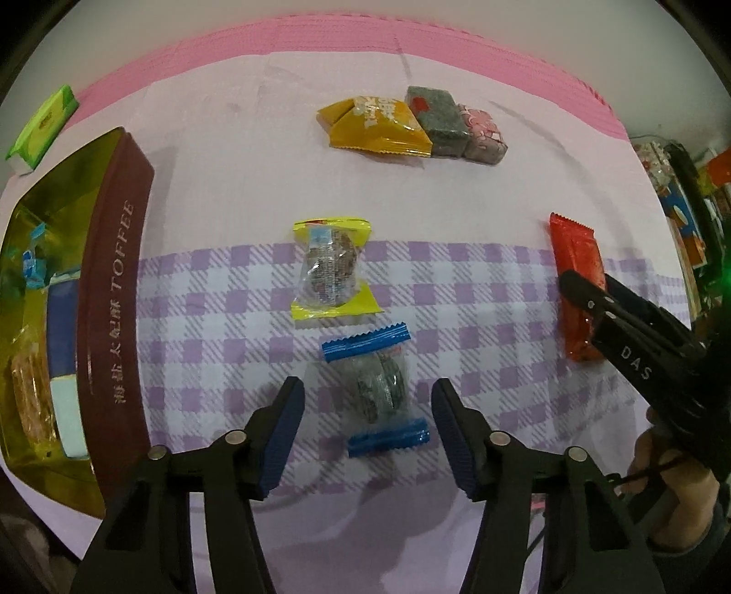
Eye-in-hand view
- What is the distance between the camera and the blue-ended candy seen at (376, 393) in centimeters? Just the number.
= 13.0
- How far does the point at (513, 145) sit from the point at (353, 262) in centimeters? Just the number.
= 19.1
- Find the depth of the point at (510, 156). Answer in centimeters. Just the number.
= 18.7
